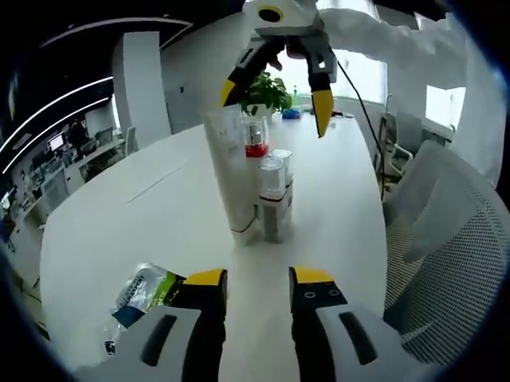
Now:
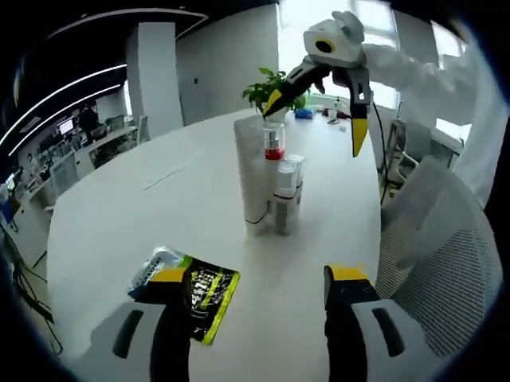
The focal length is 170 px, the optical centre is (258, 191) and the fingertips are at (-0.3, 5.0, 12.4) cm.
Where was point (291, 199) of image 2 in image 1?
[280, 201]
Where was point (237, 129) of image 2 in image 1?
[207, 122]
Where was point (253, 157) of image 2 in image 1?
[230, 155]
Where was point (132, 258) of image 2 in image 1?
[117, 274]
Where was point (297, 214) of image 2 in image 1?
[290, 218]
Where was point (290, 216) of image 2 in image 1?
[281, 221]
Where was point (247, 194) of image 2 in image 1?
[227, 198]
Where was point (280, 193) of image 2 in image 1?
[267, 195]
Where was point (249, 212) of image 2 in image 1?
[232, 218]
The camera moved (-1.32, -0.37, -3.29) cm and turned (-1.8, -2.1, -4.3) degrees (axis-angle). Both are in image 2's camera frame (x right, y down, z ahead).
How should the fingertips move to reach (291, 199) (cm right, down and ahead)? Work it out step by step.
In image 1: (280, 201)
Lens distortion: small
Corrected for the turn = (280, 201) rotated by (1.8, 2.1, 4.3) degrees = (286, 198)
Disparity in x = 286 - 291 = -5 px, too small to triangulate
Depth ~ 23.1 cm
Right of the camera = (x - centre x) * depth / focal length = (291 - 258) * 23.1 / 170 = 4.5 cm
Down from the camera = (y - centre y) * depth / focal length = (199 - 191) * 23.1 / 170 = 1.1 cm
From the fingertips = (right, down, depth) - fingertips = (4.5, 1.1, 23.1) - (-0.3, 5.0, 12.4) = (4.8, -3.9, 10.7) cm
Between the fingers? no
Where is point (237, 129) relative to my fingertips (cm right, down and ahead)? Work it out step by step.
In image 1: (207, 122)
Lens distortion: too large to triangulate
Depth ~ 17.1 cm
Right of the camera ~ -2.3 cm
Down from the camera ~ -6.6 cm
From the fingertips = (right, down, depth) - fingertips = (-2.3, -6.6, 17.1) - (-0.3, 5.0, 12.4) = (-2.0, -11.6, 4.7) cm
Between the fingers? no
